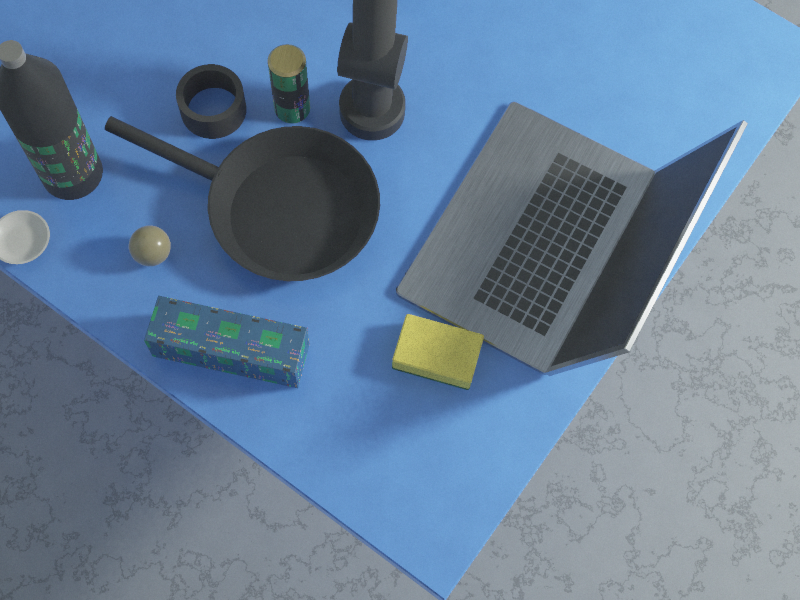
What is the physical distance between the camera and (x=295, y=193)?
5.419 ft

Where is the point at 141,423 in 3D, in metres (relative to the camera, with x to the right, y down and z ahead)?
(-0.491, 0.235, 2.188)

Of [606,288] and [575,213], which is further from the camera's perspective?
[575,213]

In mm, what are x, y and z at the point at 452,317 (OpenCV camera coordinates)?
(72, 24, 1581)

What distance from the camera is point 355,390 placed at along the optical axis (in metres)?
1.552

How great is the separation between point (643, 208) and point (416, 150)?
13.31 inches

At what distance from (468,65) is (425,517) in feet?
2.256

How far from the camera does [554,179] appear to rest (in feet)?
5.450

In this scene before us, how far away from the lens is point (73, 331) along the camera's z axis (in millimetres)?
2251

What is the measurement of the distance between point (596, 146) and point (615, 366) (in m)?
0.686

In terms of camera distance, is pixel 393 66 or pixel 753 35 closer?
pixel 393 66

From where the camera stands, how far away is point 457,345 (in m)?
1.541

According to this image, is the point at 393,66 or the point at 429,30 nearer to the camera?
the point at 393,66

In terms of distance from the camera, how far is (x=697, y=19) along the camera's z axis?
178.3 cm

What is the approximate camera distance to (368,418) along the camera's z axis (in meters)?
1.538

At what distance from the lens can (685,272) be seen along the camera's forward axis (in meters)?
2.332

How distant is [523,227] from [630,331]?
1.035 ft
